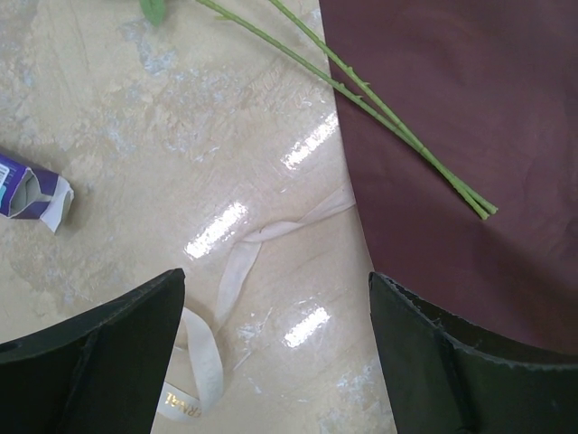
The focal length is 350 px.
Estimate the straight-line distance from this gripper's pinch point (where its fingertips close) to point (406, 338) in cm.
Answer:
6.4

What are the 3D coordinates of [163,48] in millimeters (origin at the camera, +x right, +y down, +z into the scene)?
(-123, -159, 324)

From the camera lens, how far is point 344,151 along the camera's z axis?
32.4 centimetres

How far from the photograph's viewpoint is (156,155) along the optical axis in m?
0.33

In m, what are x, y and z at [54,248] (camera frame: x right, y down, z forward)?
(-0.231, 0.027, 0.335)

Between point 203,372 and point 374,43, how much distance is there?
1.091 feet

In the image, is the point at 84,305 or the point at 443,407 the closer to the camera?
the point at 443,407

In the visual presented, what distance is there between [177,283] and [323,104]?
0.24m

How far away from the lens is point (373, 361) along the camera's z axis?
335 millimetres

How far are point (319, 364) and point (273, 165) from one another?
195 mm

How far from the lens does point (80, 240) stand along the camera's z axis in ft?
1.10

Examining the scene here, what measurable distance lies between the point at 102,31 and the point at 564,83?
42.8 cm

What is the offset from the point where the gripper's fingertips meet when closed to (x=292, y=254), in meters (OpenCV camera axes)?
(0.006, 0.008, 0.183)

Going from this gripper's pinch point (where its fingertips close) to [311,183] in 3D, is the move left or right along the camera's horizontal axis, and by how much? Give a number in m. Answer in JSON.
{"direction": "right", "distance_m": 0.023}

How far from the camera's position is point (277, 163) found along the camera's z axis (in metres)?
0.33

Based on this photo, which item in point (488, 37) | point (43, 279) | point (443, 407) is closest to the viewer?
point (443, 407)

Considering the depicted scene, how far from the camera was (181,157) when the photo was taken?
0.33 m

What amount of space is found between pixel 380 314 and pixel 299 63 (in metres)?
0.27

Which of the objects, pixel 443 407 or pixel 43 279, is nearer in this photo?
pixel 443 407

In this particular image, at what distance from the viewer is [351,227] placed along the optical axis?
1.079 feet

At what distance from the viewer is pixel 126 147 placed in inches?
12.97

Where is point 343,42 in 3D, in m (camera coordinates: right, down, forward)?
(0.045, -0.163, 0.320)

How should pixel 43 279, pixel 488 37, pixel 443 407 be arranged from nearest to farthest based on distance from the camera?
1. pixel 443 407
2. pixel 488 37
3. pixel 43 279

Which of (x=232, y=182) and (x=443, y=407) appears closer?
(x=443, y=407)

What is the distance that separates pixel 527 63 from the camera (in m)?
0.32

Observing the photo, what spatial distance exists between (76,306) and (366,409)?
29.8 centimetres

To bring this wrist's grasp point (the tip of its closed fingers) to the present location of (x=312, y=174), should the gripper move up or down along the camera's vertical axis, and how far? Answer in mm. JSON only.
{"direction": "up", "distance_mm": 66}
